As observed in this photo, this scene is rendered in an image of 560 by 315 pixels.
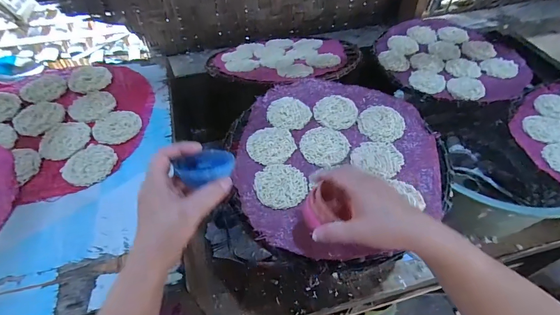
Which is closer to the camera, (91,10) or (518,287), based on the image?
(518,287)

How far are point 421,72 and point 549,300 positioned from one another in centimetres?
58.1

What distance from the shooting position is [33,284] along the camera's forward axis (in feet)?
1.250

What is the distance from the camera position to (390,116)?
21.65 inches

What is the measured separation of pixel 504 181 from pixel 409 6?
1.905ft

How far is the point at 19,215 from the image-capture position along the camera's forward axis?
17.66 inches

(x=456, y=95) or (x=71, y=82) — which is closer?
(x=71, y=82)

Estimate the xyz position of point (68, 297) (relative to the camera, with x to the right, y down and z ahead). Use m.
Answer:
(-0.258, 0.170, 0.372)

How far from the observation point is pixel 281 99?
1.928 ft

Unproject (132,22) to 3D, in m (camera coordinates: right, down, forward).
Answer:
(-0.394, -0.363, 0.840)

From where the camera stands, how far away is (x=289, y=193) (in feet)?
1.493

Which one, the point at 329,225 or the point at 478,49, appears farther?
the point at 478,49

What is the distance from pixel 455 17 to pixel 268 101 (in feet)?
2.766

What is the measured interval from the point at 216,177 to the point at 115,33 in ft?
2.994

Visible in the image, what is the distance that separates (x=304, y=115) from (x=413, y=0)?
2.127 feet

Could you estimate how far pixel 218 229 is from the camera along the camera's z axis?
2.212 ft

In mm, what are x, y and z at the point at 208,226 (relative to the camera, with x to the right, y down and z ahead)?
(-159, 154, 680)

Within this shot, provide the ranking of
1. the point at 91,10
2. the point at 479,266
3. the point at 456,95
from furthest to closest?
the point at 91,10, the point at 456,95, the point at 479,266

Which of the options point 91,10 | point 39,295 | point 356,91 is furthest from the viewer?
point 91,10

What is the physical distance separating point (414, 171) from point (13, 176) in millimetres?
629

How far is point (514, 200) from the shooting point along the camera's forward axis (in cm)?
63.0

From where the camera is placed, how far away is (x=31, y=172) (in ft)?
1.621

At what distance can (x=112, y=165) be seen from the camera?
1.632ft
